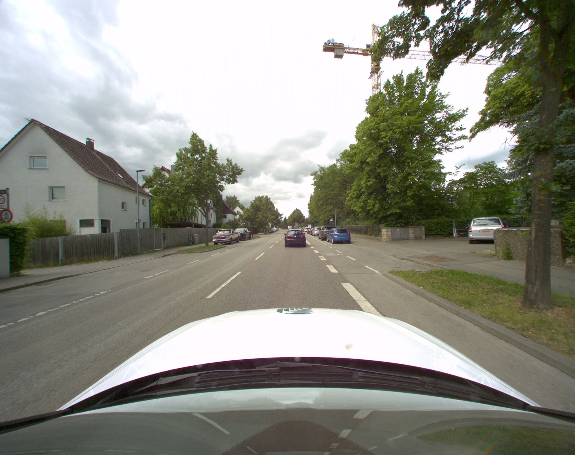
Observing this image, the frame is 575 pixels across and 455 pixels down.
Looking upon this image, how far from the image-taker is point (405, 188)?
19.1m

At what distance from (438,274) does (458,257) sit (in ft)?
12.4

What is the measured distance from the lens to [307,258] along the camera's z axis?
10.6 metres

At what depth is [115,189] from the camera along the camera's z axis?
20.4 metres

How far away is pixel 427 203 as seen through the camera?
65.1 ft

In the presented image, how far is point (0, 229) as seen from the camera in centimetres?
869

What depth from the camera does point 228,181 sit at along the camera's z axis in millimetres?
20910

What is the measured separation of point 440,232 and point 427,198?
3175 mm

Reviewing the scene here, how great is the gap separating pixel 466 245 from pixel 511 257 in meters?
5.44

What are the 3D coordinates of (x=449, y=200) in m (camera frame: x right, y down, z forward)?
(13.68, -2.20, 18.61)

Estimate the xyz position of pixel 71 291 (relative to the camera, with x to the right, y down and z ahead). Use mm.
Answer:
(-6332, 1853, 6188)

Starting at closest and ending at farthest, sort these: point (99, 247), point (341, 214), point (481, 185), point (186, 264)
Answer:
point (186, 264) < point (99, 247) < point (481, 185) < point (341, 214)

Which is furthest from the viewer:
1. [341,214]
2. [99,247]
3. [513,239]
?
[341,214]

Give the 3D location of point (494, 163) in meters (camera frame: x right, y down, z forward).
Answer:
(19.39, -5.89, 20.59)

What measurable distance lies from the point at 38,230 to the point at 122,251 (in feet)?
17.8

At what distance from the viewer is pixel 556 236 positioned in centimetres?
628

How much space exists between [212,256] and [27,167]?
18.3m

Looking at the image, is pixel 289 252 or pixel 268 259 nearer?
pixel 268 259

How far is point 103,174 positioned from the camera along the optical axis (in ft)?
66.8

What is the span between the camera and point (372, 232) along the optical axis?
72.4 feet

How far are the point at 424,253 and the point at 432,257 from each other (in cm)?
108

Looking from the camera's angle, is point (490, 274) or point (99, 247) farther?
point (99, 247)

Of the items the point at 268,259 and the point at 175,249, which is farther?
the point at 175,249
